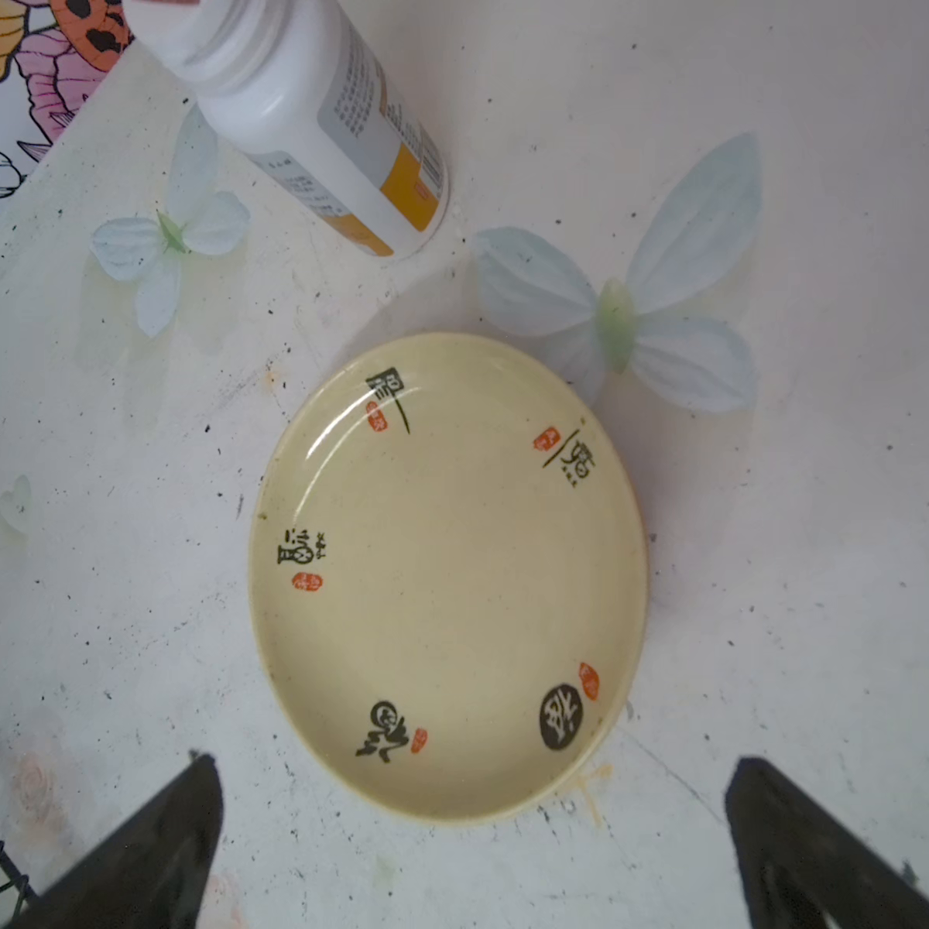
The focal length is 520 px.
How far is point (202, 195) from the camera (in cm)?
26.9
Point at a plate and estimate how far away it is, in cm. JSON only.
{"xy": [447, 546], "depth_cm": 19.4}
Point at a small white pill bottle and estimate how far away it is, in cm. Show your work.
Pixel: (276, 63)
Edge pixels: (241, 150), (365, 45)
Size in the image = √((365 − 241)² + (150 − 45)²) = 162 px
Actual size ≈ 4.7 cm
Depth = focal length × actual size ÷ size in the image = 520 × 4.7 ÷ 162 = 15.1 cm
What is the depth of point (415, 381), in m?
0.193
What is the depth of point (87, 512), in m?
0.296
